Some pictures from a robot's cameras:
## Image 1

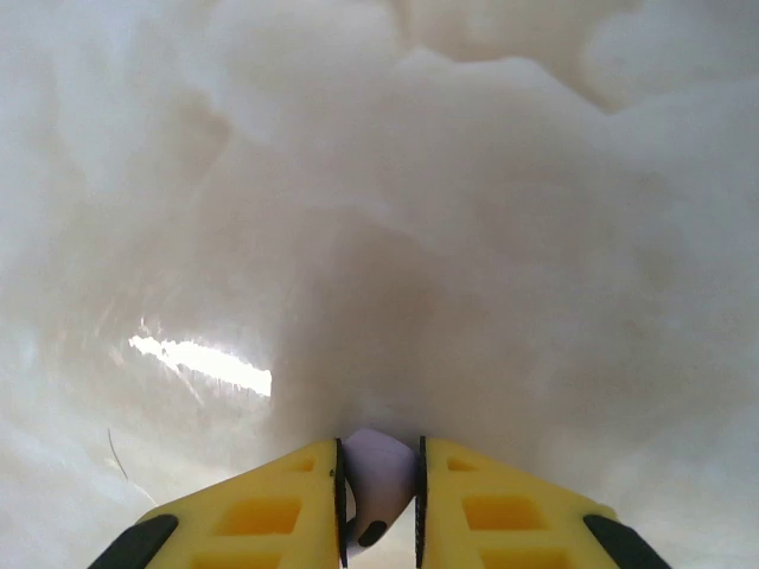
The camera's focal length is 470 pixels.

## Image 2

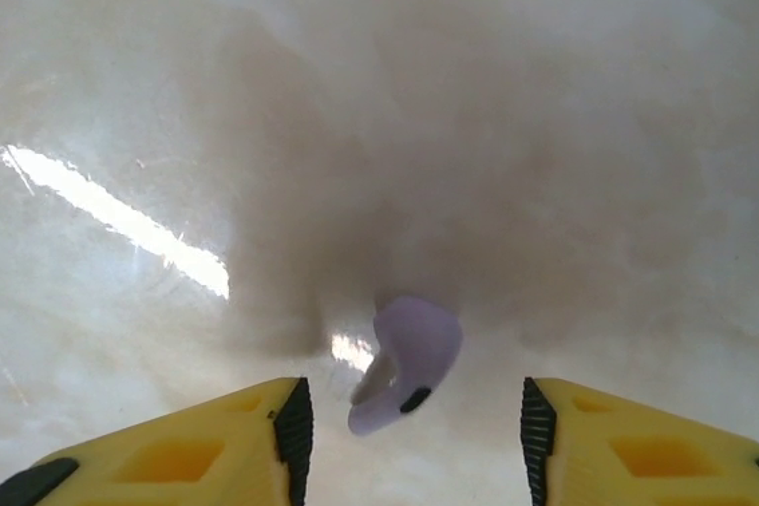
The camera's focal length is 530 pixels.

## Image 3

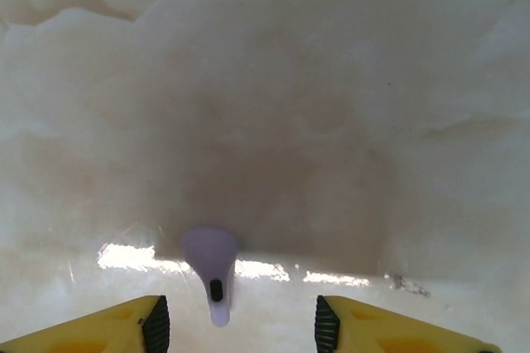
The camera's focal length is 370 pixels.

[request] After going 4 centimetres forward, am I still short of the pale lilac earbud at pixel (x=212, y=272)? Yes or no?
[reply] No.
